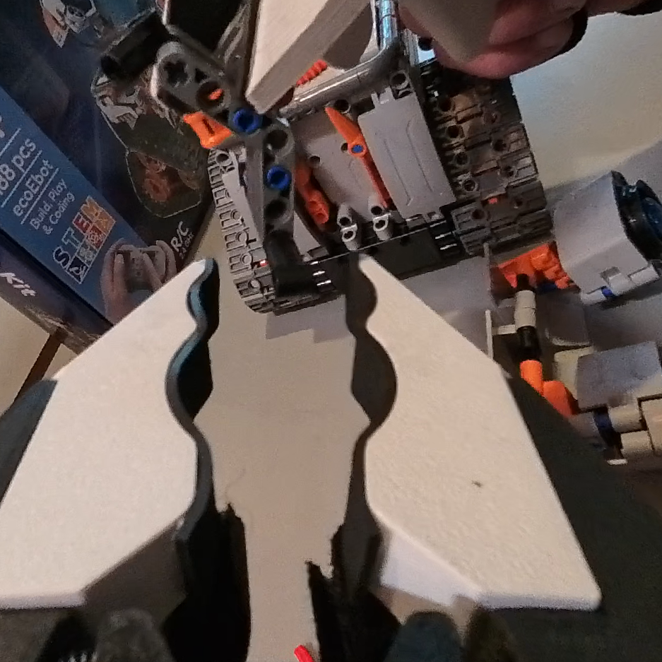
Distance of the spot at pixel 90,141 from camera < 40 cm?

yes

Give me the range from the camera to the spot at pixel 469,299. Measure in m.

0.276 m

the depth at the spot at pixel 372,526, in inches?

2.8 in

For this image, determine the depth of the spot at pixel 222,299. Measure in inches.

14.0 in

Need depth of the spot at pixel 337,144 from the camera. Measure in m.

0.246 m

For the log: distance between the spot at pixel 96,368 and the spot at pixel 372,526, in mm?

53 mm

